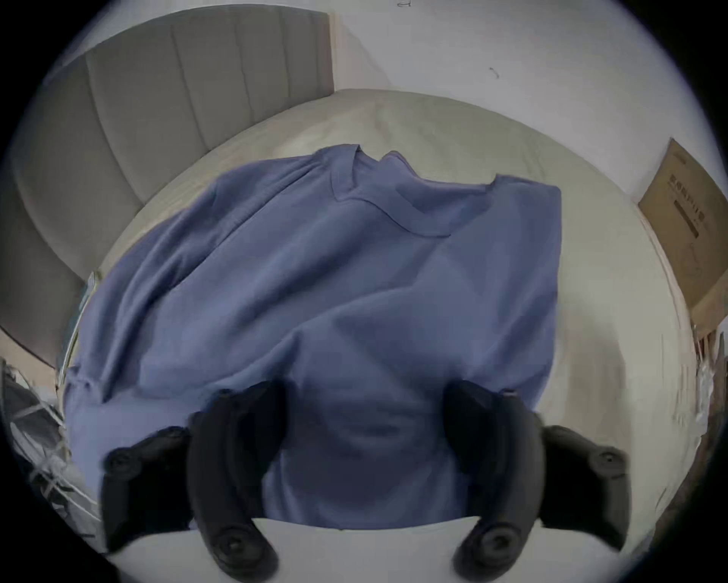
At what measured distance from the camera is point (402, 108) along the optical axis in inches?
13.61

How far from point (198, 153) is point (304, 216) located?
0.349 metres

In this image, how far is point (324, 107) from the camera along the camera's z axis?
36.9cm

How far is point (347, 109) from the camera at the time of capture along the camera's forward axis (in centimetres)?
33.6

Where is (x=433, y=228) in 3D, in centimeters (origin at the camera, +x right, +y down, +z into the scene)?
(6.1, -5.6, 17.9)

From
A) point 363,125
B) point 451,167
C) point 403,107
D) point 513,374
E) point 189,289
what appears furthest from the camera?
point 403,107

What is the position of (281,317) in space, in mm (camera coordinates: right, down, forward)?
(-60, 18, 150)

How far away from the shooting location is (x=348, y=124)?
271mm

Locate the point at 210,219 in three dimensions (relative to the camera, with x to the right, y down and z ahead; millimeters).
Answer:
(-172, -82, 193)

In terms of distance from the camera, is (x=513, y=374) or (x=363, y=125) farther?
(x=363, y=125)

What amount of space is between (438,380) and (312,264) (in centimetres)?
12.2

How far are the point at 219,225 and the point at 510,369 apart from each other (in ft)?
0.981

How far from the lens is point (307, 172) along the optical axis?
0.212m

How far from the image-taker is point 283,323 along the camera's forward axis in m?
0.148

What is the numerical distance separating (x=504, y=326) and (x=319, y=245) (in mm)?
155

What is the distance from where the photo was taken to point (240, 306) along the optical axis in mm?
147

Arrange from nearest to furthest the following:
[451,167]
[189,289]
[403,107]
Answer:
[189,289]
[451,167]
[403,107]

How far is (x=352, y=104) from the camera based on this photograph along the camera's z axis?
370mm

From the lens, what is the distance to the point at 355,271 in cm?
16.5

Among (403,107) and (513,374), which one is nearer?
(513,374)

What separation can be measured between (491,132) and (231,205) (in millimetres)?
466

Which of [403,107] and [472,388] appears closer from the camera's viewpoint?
[472,388]

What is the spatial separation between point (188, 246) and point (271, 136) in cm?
23.0
